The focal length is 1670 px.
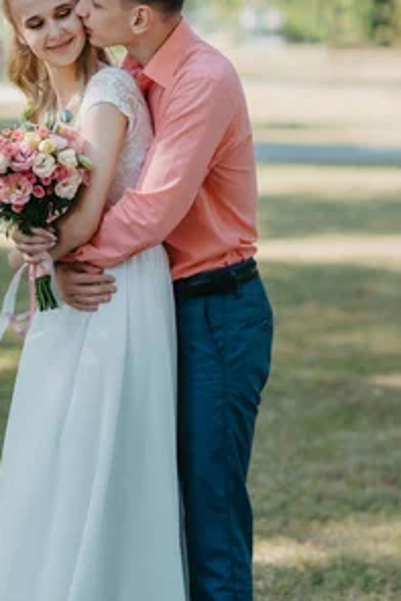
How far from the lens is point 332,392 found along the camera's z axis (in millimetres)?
8051

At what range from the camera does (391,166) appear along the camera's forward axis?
61.8 ft

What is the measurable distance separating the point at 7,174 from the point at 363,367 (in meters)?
5.34

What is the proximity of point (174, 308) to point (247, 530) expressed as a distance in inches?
21.8

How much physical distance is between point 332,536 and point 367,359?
120 inches

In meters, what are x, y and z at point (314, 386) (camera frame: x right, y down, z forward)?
(0.55, 0.42, 8.16)

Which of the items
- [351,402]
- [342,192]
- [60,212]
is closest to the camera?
[60,212]

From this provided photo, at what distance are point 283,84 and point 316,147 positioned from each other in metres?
15.7

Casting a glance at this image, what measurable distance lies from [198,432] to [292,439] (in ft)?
11.2

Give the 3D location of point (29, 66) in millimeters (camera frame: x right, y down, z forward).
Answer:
(-395, -541, 3830)

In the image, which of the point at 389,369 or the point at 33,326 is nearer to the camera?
the point at 33,326

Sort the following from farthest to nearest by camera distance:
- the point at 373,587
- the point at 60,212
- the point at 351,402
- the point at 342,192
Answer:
the point at 342,192, the point at 351,402, the point at 373,587, the point at 60,212

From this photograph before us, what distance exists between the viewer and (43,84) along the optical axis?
386cm

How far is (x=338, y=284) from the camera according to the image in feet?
36.2

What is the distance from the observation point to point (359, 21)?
6527cm

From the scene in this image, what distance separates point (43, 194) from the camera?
11.3ft

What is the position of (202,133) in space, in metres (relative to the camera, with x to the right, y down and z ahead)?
(0.00, -0.36, 3.56)

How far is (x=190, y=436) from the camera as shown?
149 inches

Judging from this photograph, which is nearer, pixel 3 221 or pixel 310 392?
pixel 3 221

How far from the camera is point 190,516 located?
3.83 m

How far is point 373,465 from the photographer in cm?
679

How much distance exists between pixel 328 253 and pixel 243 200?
28.0 feet

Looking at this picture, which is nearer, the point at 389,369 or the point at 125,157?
the point at 125,157
